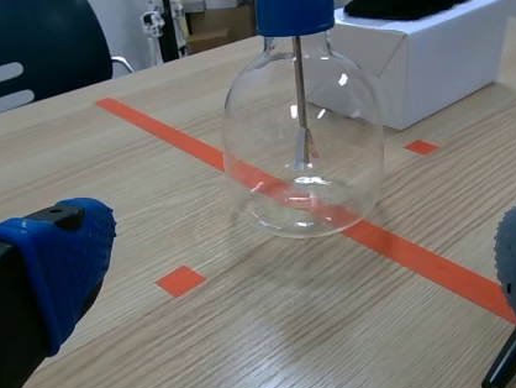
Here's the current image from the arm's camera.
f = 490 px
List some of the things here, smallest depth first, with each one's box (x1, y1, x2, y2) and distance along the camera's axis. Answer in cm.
- clear glass flask: [222, 32, 384, 237]; 24.6 cm
- cardboard box: [186, 28, 231, 54]; 241.6 cm

